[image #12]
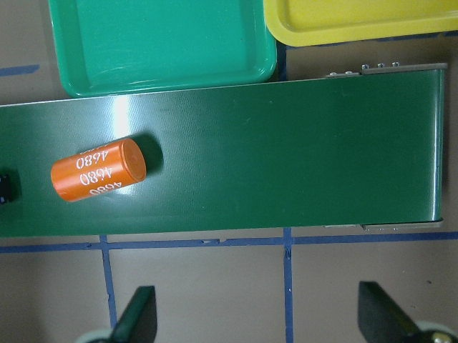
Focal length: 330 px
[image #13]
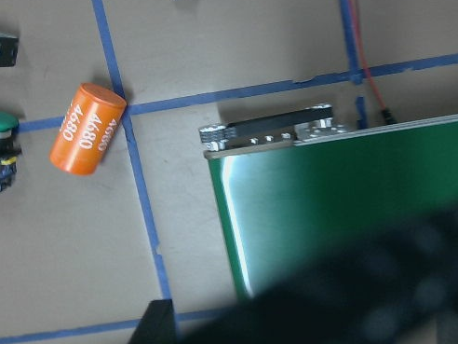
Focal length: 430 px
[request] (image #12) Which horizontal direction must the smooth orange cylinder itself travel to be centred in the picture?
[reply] right
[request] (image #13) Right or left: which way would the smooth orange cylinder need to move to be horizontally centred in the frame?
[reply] right
